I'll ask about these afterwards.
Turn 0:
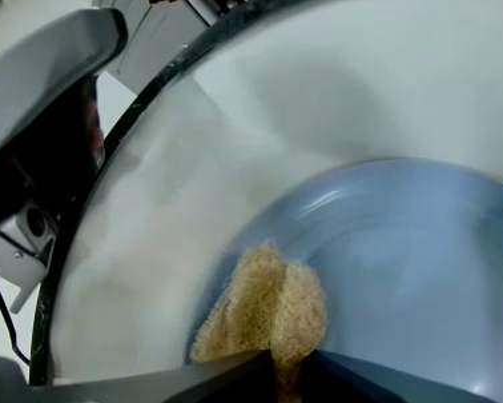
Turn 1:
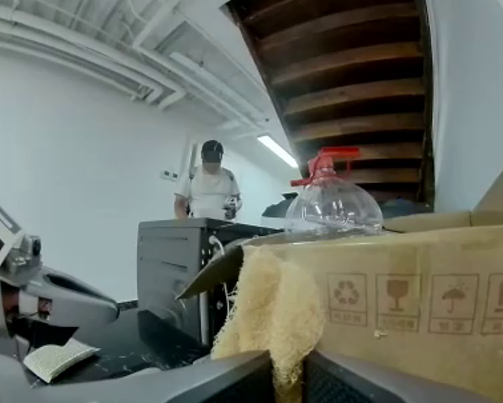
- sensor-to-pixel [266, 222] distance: 1402 mm
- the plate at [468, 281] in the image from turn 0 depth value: 76 mm
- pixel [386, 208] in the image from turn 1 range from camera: 1037 mm
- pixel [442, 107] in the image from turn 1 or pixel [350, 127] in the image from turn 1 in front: pixel [442, 107] in the image from turn 1
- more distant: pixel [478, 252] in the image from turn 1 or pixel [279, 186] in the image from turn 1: pixel [279, 186] in the image from turn 1
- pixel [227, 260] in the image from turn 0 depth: 159 mm
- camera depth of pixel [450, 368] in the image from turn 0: 56 mm
